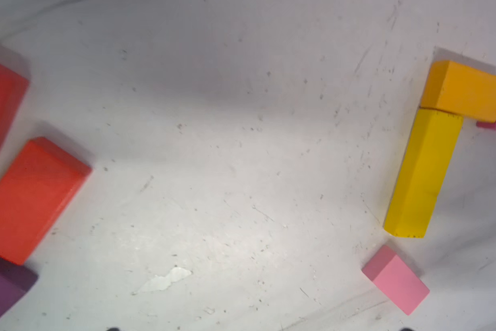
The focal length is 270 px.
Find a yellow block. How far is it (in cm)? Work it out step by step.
Position in the image: (436, 127)
Endpoints: (400, 167), (442, 180)
Size in pixels = √((442 − 400)² + (180 − 167)²) = 44 px
Physical size ≈ 3.3 cm
Distance from the camera = focal length × physical size / size in pixels = 270 × 3.3 / 44 = 20.2 cm
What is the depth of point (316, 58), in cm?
17.0
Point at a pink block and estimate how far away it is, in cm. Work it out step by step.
Position in the image: (386, 270)
Endpoints: (383, 292), (409, 267)
Size in pixels = √((409 − 383)² + (292 − 267)²) = 36 px
Physical size ≈ 2.8 cm
Distance from the camera = focal length × physical size / size in pixels = 270 × 2.8 / 36 = 21.0 cm
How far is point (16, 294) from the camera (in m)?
0.148
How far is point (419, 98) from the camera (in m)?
0.198
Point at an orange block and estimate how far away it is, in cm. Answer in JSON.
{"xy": [44, 177], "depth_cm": 13.6}
